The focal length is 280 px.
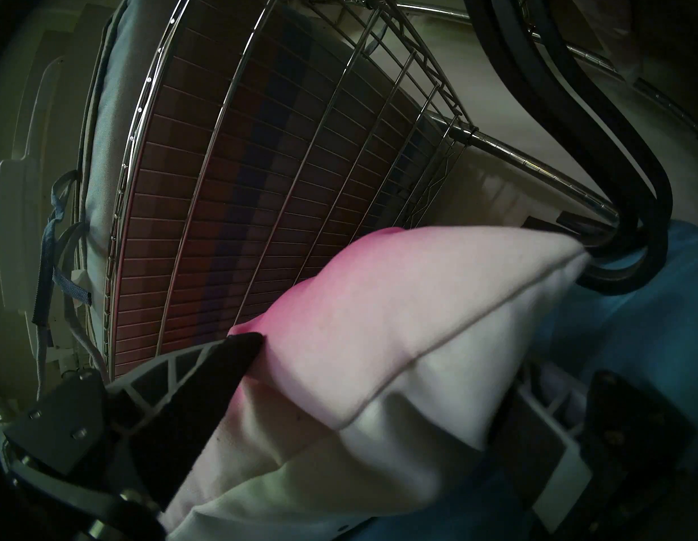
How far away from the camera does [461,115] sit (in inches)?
17.17

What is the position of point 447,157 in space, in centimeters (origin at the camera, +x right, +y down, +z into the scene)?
(18.2, -20.9, 49.1)

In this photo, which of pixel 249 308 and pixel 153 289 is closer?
pixel 153 289

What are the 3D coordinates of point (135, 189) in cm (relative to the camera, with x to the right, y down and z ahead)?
(-14.5, -5.5, 16.7)

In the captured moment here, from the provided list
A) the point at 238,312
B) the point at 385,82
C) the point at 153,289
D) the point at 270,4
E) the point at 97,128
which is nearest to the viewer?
the point at 270,4

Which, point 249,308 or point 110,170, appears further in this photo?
point 249,308

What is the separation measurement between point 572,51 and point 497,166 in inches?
9.65

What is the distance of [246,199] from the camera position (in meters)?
0.26

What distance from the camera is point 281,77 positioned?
0.676 ft

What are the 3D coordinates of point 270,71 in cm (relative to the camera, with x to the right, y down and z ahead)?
(-6.1, -15.6, 19.6)

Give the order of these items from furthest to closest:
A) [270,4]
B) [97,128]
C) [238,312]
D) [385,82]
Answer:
1. [238,312]
2. [385,82]
3. [97,128]
4. [270,4]

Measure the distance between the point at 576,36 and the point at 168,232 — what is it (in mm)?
700

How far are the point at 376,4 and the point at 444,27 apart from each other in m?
0.51

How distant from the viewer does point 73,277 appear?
0.786 ft

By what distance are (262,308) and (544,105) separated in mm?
369

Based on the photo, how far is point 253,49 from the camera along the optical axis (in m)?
0.17

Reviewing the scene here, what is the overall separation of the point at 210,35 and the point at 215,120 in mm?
59

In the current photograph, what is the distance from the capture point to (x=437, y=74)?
0.31 m

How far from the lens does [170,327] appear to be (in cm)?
27.9

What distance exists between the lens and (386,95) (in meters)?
0.30

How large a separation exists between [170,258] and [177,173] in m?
0.08

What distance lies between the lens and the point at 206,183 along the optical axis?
0.711ft

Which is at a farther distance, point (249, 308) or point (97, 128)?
point (249, 308)
